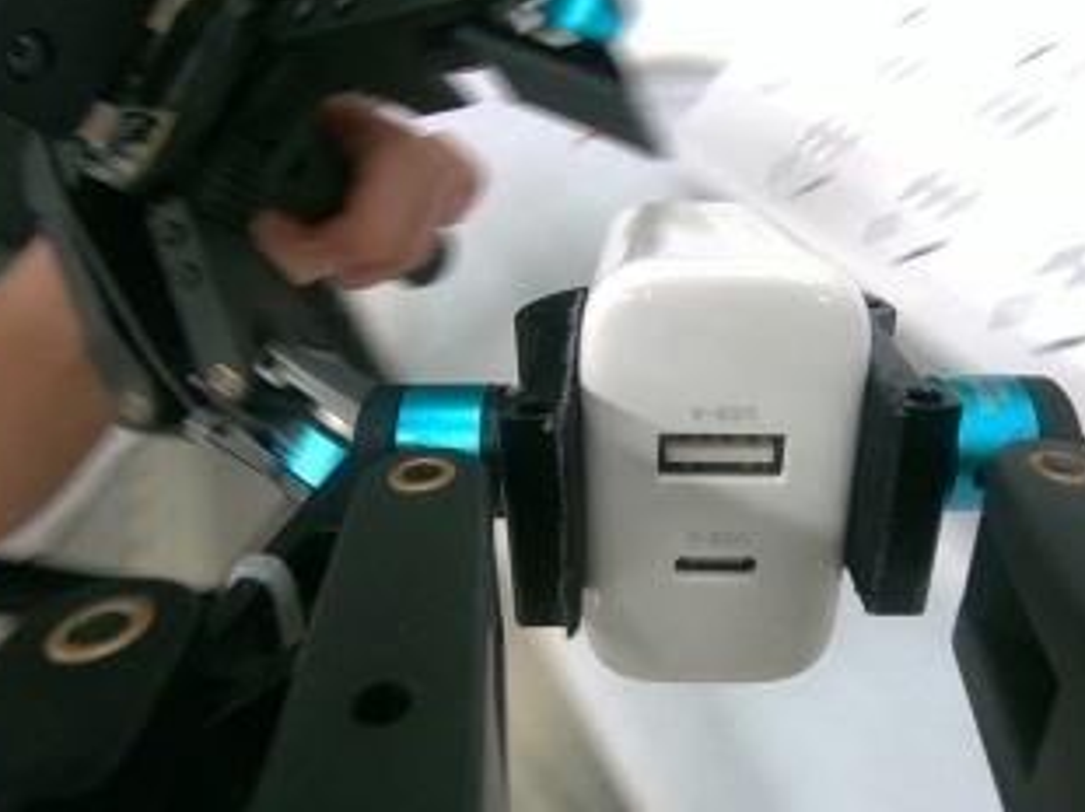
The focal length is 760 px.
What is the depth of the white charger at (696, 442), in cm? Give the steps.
True span ≈ 3.3 cm
Edges: (586, 442), (855, 442)
Apparent span = 855 − 586 = 269 px
Depth = focal length × true span ÷ apparent span = 760 × 3.3 ÷ 269 = 9.3 cm
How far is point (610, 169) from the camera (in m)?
0.326
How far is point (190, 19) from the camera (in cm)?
16.2
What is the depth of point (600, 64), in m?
0.145
